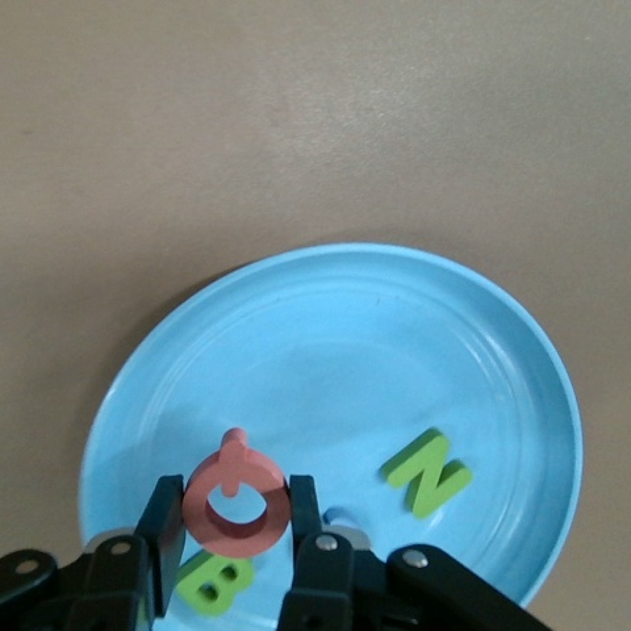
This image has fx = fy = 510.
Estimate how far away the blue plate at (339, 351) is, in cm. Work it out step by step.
Actual size: about 18.1 cm
Edge pixels: (118, 375), (580, 442)
Apparent size = sqrt((580 - 118)^2 + (442 - 375)^2) = 467 px
Distance from the camera = focal length * actual size / apparent size = 510 * 18.1 / 467 = 19.8 cm
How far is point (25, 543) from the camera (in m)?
0.21
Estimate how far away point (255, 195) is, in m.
0.20
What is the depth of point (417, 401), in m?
0.21
